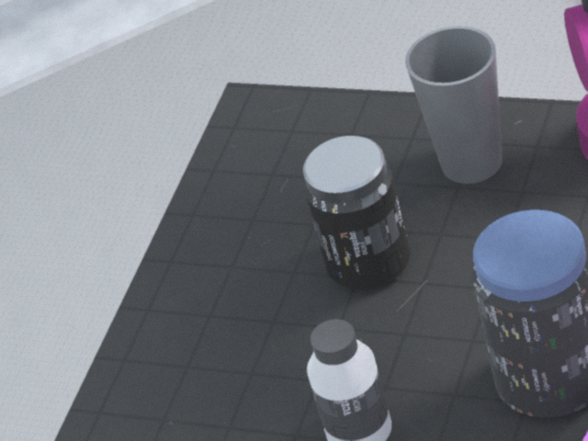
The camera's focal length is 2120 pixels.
Prompt: Relative to the camera, is point (x=469, y=147) farther off than point (x=546, y=267)? Reply YES or NO.
Response: YES

Prompt: How far off is the cup located at (x=459, y=99) from whoever took this picture?
Response: 1.6 m

Prompt: Is the bottle located at (x=346, y=385) at a shallower depth than point (x=234, y=194)? Reply YES or NO.
Response: YES

Prompt: How far apart are the jar located at (x=535, y=310) and point (x=469, y=147) in real space, point to point?
Response: 0.3 m

Prompt: How far away from the viewer does the jar located at (x=535, y=310) sit?
Response: 1.4 m

